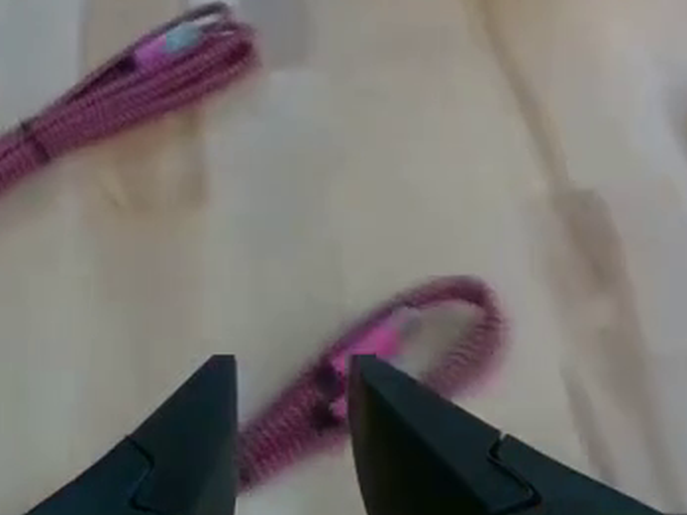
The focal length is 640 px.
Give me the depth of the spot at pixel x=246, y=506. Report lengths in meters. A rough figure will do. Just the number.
0.16
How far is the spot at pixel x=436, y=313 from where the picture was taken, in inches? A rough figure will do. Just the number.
7
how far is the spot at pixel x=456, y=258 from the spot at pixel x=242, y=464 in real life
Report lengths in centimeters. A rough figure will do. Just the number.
8
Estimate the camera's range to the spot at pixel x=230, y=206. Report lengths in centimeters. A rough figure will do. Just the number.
20
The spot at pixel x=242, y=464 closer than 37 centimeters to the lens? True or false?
True
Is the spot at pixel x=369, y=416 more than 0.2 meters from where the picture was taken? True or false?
False
